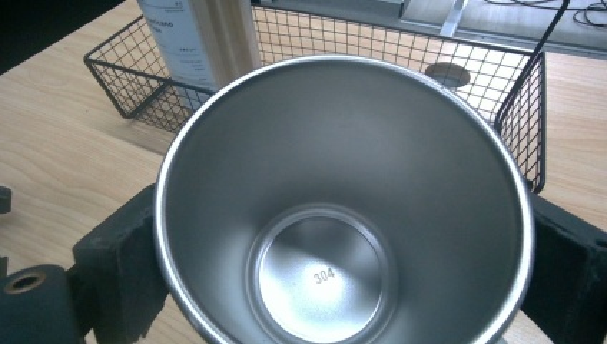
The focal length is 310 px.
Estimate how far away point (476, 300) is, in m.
0.068
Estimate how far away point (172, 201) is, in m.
0.068
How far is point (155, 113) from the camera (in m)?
0.351
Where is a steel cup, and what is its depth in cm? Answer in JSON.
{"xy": [344, 208], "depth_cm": 11.4}
